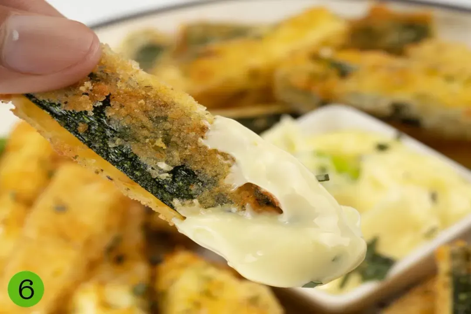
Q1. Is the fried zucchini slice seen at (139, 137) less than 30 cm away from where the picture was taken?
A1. Yes.

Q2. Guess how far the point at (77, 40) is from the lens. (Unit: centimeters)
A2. The depth is 12.6 cm.

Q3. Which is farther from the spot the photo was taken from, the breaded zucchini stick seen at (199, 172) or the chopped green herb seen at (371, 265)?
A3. Looks like the chopped green herb.

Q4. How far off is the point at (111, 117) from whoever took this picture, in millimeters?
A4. 123 mm from the camera.

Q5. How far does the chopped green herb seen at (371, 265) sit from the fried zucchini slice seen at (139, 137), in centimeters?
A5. About 9.4 cm, straight-line.

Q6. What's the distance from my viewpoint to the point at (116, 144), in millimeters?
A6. Maybe 123 mm.

